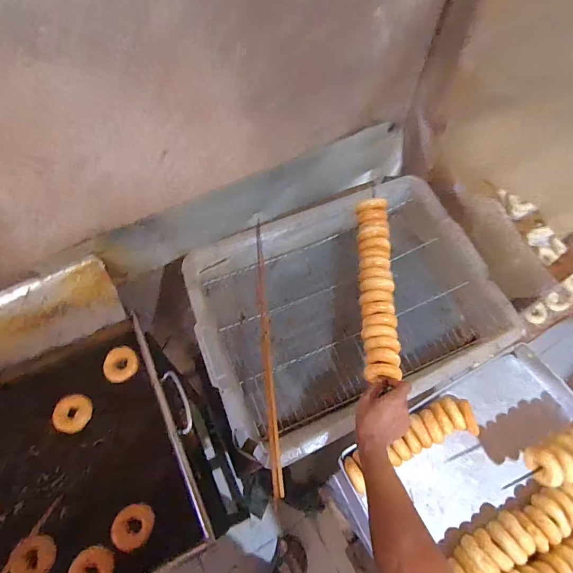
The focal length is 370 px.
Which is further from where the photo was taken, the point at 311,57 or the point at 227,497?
the point at 227,497

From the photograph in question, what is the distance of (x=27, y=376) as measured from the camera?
0.773m

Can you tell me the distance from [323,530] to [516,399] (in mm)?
827

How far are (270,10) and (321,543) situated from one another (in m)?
1.499

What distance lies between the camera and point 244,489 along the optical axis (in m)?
1.371

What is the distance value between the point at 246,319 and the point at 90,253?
370 mm

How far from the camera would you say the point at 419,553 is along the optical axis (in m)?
0.466

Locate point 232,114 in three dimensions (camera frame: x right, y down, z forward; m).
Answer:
(-0.106, -0.340, 0.742)

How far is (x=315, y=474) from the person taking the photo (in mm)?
1368

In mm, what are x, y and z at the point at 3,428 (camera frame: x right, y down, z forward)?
(-565, 284, 749)

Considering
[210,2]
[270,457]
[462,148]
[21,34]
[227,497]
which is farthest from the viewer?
[227,497]

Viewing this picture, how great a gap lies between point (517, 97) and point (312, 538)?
4.685 feet

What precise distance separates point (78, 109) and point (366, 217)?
2.073 feet

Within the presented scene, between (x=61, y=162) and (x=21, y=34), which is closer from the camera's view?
(x=21, y=34)

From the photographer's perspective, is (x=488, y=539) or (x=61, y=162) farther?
(x=488, y=539)

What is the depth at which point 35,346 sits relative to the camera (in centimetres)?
78.1

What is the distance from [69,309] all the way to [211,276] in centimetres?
31.3

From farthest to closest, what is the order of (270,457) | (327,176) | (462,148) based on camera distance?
(327,176) → (462,148) → (270,457)

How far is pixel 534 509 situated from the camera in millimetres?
718

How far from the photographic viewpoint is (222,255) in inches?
36.00

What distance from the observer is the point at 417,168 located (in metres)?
1.044

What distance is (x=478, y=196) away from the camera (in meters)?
0.965

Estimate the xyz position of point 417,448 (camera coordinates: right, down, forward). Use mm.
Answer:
(263, 326, 754)
